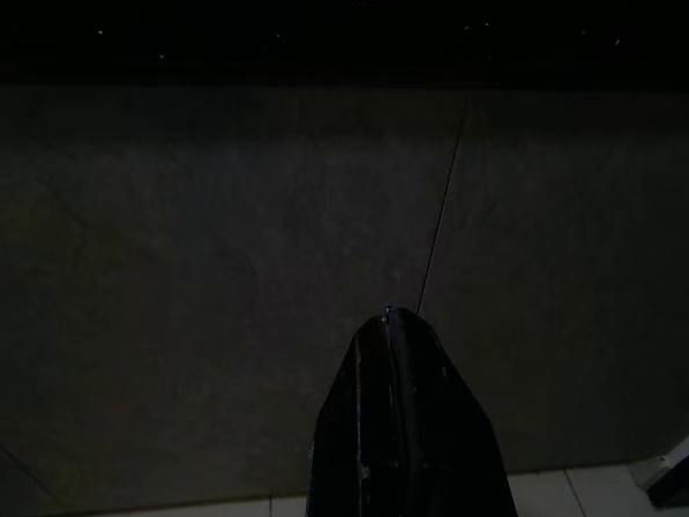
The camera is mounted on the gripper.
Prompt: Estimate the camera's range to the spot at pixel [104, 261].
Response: 37.6 cm

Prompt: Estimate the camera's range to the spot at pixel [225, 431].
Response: 57.2 cm

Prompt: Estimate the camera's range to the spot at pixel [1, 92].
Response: 28.1 cm

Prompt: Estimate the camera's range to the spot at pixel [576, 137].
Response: 35.3 cm

